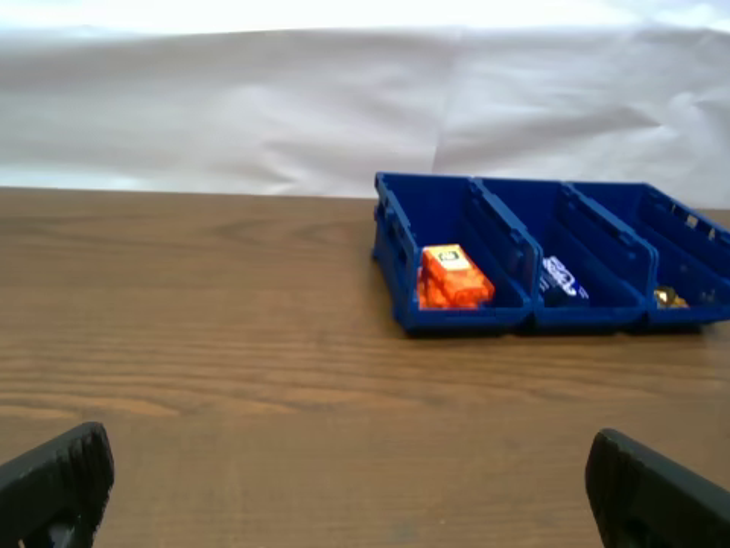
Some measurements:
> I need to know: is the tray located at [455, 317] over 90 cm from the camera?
No
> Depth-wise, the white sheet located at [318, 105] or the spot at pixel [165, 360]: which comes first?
The spot at pixel [165, 360] is closer to the camera.
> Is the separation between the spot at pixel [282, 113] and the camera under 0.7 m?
Yes
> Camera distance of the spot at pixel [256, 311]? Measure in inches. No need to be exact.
About 16 in.
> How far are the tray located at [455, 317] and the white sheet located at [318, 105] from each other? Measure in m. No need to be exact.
Around 0.30 m, point to point.
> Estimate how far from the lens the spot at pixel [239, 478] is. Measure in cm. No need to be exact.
It's about 28 cm away.
